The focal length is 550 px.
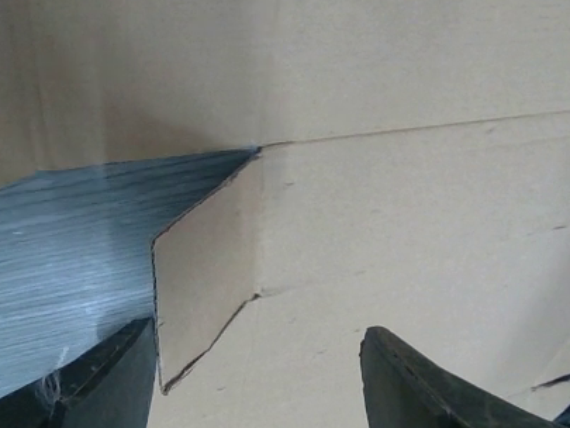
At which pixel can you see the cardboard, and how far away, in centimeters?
(401, 203), 21.4 centimeters

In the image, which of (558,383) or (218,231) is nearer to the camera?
(218,231)

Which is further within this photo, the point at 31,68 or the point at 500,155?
the point at 500,155

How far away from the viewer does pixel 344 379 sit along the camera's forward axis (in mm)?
273

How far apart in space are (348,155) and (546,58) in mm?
80

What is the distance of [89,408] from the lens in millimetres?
90

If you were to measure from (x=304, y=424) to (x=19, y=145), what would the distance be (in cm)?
21.4

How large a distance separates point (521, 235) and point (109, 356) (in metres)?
0.212

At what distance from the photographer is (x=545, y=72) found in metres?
0.206

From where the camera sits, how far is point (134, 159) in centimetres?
15.5

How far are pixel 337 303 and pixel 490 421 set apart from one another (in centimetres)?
15.2

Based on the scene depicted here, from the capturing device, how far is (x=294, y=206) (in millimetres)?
191

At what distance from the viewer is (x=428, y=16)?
0.555 feet

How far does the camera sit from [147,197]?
164mm

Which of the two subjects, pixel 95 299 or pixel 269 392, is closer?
pixel 95 299

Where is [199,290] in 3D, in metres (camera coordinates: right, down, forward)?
(-0.030, 0.027, 0.187)

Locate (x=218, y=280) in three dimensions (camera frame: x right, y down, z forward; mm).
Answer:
(-23, 24, 192)

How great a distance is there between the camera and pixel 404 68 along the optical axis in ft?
0.580
